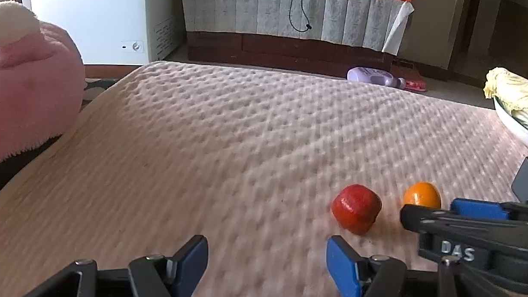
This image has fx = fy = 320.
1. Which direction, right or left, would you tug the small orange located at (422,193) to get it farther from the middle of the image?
right
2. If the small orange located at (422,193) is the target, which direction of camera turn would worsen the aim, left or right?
left
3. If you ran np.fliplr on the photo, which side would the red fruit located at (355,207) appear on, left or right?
left
